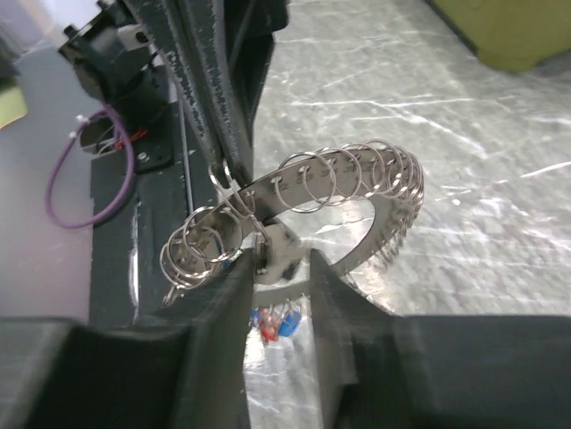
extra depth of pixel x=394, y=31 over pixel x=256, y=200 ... 15.3 inches
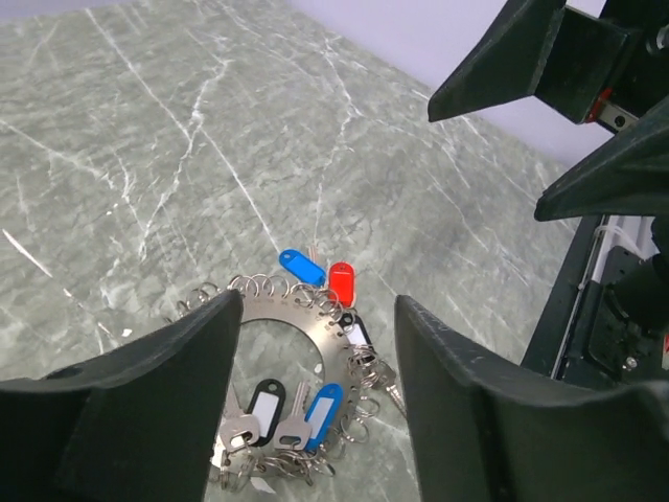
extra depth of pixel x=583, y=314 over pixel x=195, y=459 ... 12.3 inches
